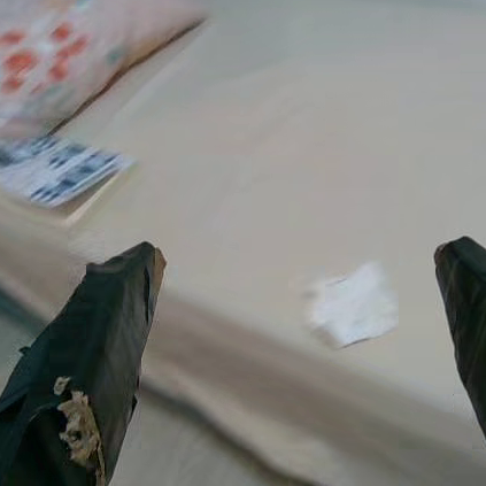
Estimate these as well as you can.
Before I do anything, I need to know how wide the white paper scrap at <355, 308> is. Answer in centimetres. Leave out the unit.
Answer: 9.2
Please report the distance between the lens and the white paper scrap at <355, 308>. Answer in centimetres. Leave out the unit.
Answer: 47.1
